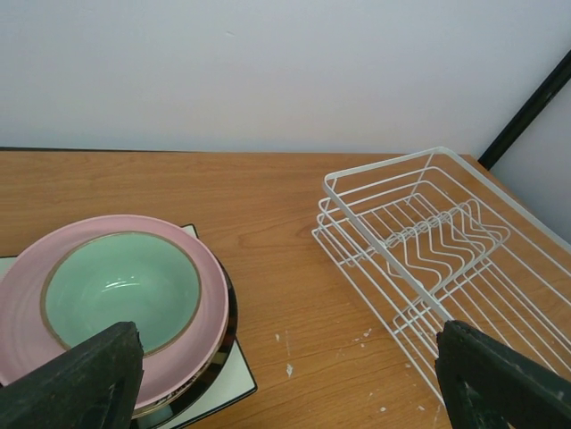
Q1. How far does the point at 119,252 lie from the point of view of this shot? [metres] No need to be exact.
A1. ~0.32 m

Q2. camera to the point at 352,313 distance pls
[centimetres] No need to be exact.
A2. ~45 cm

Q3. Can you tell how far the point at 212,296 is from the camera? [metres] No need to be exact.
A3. ~0.36 m

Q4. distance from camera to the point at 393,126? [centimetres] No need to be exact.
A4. ~72 cm

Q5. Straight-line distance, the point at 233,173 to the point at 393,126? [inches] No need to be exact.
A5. ~14 in

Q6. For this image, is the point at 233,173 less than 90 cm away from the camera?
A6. Yes

